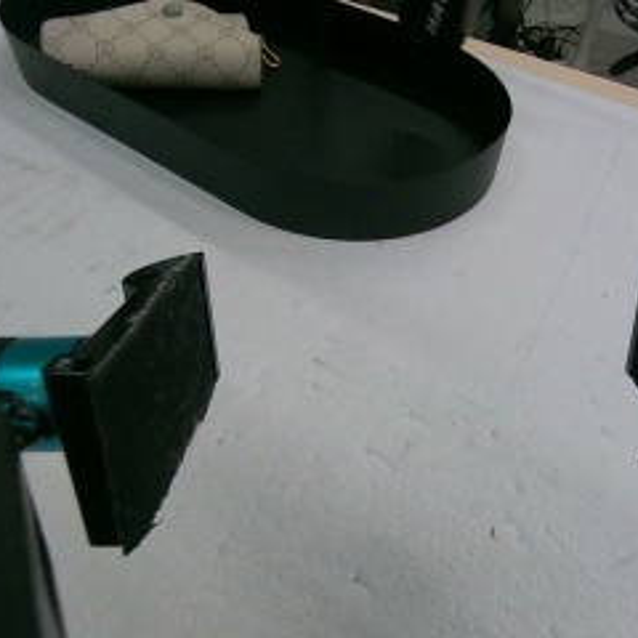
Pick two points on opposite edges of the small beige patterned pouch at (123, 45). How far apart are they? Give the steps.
Actual size ≈ 11.1 cm
Edges: (41, 45), (264, 45)
Apparent size = 264 - 41 = 223 px
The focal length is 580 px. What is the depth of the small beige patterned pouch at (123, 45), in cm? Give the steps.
Depth = focal length · actual size / apparent size = 580 · 11.1 / 223 = 28.9 cm
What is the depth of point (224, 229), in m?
0.245
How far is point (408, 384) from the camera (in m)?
0.199
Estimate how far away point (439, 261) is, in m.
0.242
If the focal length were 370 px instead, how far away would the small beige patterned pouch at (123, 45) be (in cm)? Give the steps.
Depth = focal length · actual size / apparent size = 370 · 11.1 / 223 = 18.4 cm
